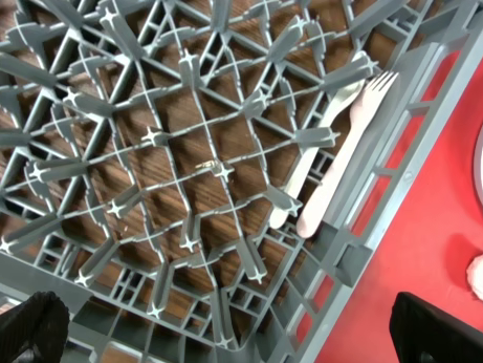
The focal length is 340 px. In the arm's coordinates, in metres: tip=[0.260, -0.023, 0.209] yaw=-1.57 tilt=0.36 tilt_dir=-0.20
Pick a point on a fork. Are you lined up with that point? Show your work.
Fork: at (367, 105)
Going straight down, the gripper lands at: (209, 201)
Error right in the image ≈ 0.129 m
Error up in the image ≈ 0.085 m
Image right, in the arm's axes = (cos(yaw), sin(yaw)) = (cos(-1.57), sin(-1.57)) = (0.001, -1.000)
Image up, in the arm's axes = (-sin(yaw), cos(yaw)) = (1.000, 0.001)
Move = error right × image right + error up × image up = 0.129 × (0.001, -1.000) + 0.085 × (1.000, 0.001) = (0.085, -0.129) m
New position = tip + move = (0.260, -0.023) + (0.085, -0.129) = (0.345, -0.152) m
Distance to move = √(0.085² + (-0.129)²) = 0.154 m
Lined up (within 0.02 m)? 0.154 ≥ 0.02, so no
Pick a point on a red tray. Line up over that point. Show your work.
Red tray: at (441, 219)
Going straight down, the gripper lands at: (209, 201)
Error right in the image ≈ 0.228 m
Error up in the image ≈ -0.019 m
Image right, in the arm's axes = (cos(yaw), sin(yaw)) = (cos(-1.57), sin(-1.57)) = (0.001, -1.000)
Image up, in the arm's axes = (-sin(yaw), cos(yaw)) = (1.000, 0.001)
Move = error right × image right + error up × image up = 0.228 × (0.001, -1.000) + (-0.019) × (1.000, 0.001) = (-0.019, -0.228) m
New position = tip + move = (0.260, -0.023) + (-0.019, -0.228) = (0.241, -0.251) m
Distance to move = √((-0.019)² + (-0.228)²) = 0.229 m
Lined up to begin with (within 0.02 m)? 0.229 ≥ 0.02, so no
